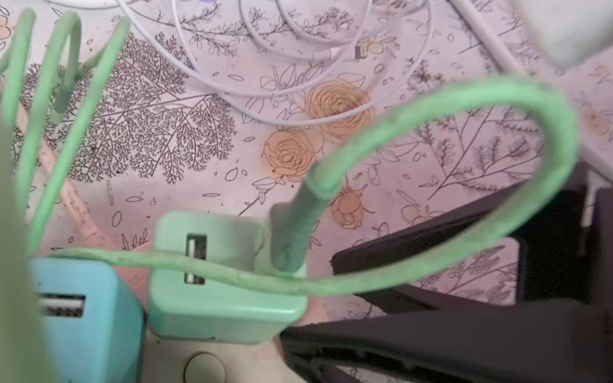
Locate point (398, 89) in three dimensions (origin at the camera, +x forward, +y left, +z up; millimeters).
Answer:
(246, -48, 52)

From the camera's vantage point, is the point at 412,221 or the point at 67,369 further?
the point at 412,221

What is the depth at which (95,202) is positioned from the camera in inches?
6.25

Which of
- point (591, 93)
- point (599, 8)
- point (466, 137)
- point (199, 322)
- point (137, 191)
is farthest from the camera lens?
point (591, 93)

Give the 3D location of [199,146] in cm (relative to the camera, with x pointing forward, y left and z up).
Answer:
(18.9, 5.4, 2.1)

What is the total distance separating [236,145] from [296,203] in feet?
0.405

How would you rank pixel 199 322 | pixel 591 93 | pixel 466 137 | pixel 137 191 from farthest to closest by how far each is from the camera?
1. pixel 591 93
2. pixel 466 137
3. pixel 137 191
4. pixel 199 322

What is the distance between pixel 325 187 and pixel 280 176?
0.410 feet

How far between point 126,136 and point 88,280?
109 mm

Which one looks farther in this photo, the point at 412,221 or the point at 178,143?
the point at 412,221

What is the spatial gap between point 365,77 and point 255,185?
9.5 cm

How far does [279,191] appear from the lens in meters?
0.193

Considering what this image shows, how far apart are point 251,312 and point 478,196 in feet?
0.543

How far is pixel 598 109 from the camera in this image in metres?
0.284

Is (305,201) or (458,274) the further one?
(458,274)

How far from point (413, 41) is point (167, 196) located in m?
0.178

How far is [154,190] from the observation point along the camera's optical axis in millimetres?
171

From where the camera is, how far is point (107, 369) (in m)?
0.080

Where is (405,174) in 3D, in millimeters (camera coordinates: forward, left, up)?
(221, -48, 7)

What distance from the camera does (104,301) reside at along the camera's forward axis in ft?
0.278

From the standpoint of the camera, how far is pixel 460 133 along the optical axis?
0.245m

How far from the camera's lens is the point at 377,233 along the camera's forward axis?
0.200m

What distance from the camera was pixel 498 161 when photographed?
0.799ft
